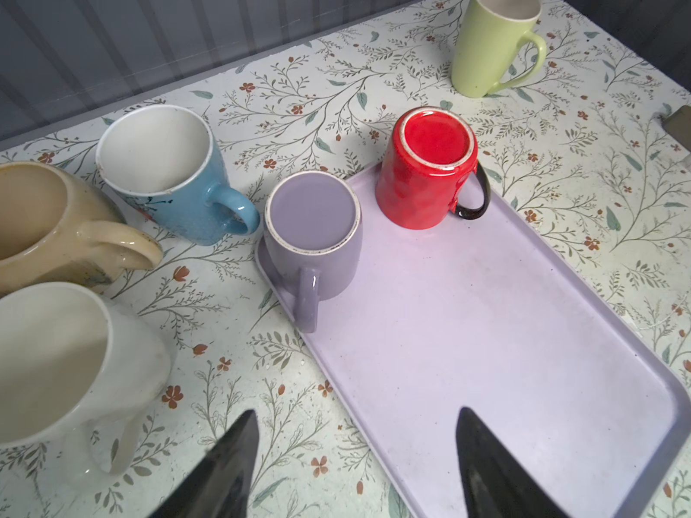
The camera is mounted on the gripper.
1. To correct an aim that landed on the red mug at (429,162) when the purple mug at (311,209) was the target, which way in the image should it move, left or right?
left
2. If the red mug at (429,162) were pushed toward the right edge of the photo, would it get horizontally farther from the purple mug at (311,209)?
yes
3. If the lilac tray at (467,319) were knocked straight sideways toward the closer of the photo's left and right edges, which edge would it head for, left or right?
right
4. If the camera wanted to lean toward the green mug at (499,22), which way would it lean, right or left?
right
